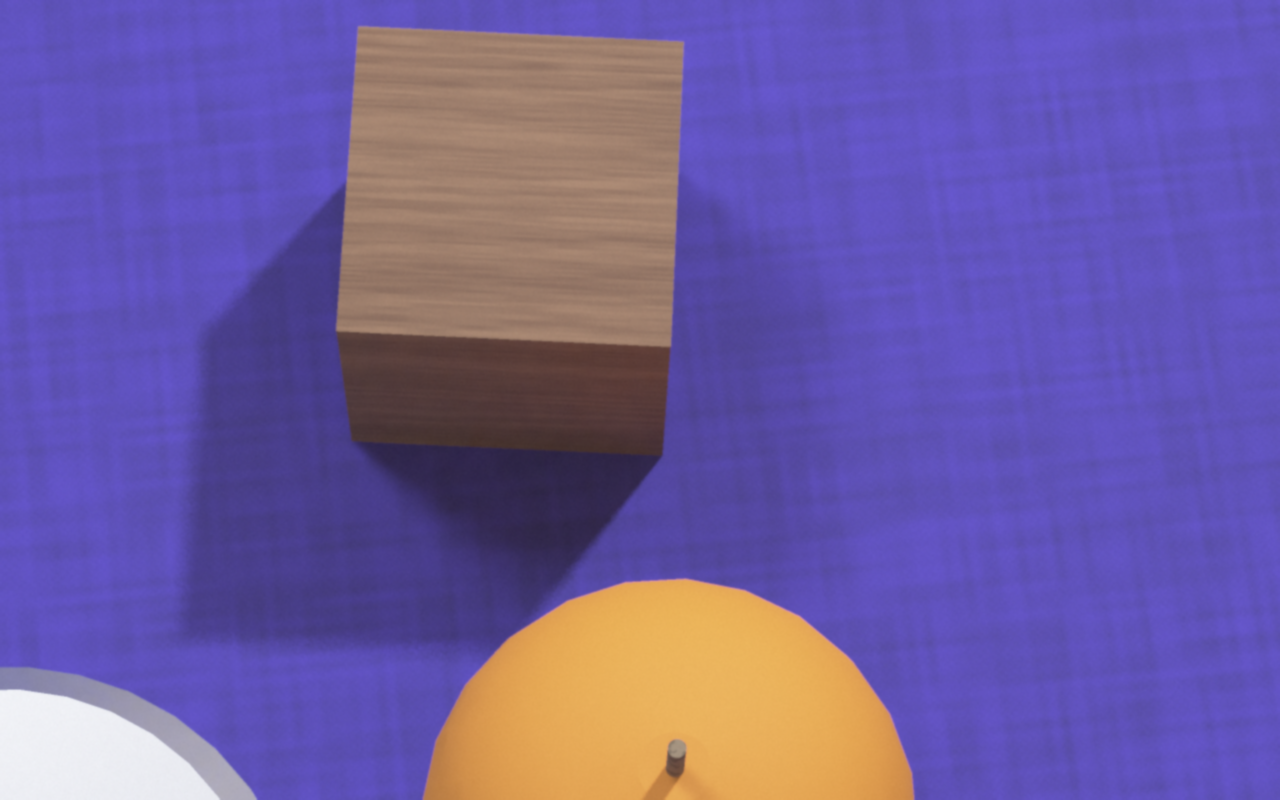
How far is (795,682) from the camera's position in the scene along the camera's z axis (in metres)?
0.564

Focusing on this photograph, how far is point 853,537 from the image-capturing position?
63.2cm

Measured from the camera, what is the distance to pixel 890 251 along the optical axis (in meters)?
0.647

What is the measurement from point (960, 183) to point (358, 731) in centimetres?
12.7

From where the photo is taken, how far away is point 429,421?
62.5cm

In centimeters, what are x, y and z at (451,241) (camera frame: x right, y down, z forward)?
(-2.7, -2.2, 59.6)

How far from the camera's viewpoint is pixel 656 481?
634 mm

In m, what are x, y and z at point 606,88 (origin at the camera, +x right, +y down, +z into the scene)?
(-0.005, -0.045, 0.604)

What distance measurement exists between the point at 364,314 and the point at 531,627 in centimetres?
5.1

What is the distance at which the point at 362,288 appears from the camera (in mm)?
593

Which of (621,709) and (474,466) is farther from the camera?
(474,466)

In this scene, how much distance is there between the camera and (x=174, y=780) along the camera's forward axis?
0.504 m

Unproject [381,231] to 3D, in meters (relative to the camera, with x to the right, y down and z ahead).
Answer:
(-0.037, -0.024, 0.596)

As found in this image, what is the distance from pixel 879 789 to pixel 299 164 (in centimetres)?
14.9

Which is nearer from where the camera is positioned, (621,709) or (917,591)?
(621,709)

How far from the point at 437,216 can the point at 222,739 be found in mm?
86

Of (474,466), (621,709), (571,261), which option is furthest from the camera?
(474,466)

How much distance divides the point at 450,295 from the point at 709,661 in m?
0.069

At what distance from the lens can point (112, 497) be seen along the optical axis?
63.2 cm

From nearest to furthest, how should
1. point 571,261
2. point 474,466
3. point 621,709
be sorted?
point 621,709
point 571,261
point 474,466

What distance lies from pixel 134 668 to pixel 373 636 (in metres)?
0.036

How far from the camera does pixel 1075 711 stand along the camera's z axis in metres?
0.623

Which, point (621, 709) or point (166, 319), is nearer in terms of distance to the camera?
point (621, 709)
